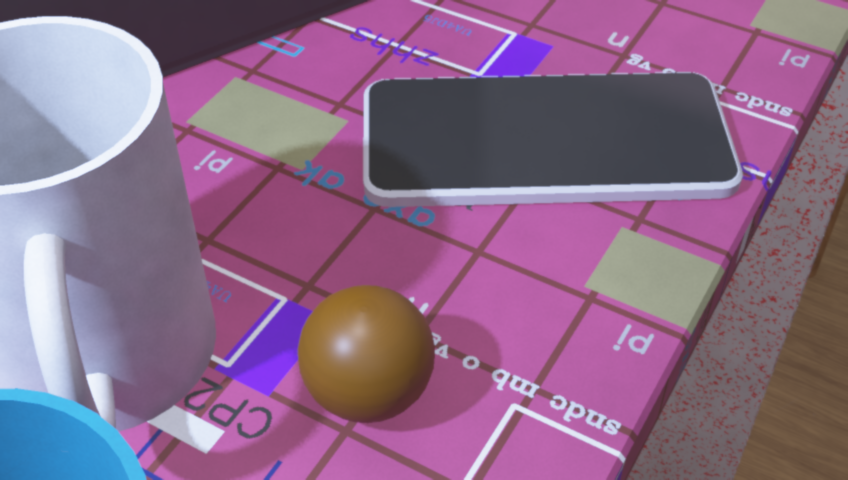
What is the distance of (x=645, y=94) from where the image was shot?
45.8 cm

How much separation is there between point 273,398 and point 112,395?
5.4 cm

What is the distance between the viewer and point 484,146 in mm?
437

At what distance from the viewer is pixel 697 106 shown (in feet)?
1.486

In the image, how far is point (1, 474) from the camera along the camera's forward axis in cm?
24.8

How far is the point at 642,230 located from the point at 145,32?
0.212 m

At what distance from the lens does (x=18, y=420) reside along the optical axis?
23.7 centimetres

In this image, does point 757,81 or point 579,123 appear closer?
point 579,123

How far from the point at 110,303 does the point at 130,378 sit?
3.5 centimetres

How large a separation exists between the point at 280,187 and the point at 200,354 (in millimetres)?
90

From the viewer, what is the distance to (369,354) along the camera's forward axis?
331 millimetres

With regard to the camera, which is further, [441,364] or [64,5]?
[64,5]

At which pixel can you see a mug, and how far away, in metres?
[95,226], 0.297 metres

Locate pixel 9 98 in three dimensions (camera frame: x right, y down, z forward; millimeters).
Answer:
(-125, -43, 341)

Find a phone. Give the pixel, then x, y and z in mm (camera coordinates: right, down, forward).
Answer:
(546, 140), at (48, -39, 439)

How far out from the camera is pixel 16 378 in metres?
0.339

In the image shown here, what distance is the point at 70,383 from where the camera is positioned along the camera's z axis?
0.282 meters

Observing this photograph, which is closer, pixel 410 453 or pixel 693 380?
pixel 410 453

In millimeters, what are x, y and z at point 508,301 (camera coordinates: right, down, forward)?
(30, 21, 394)
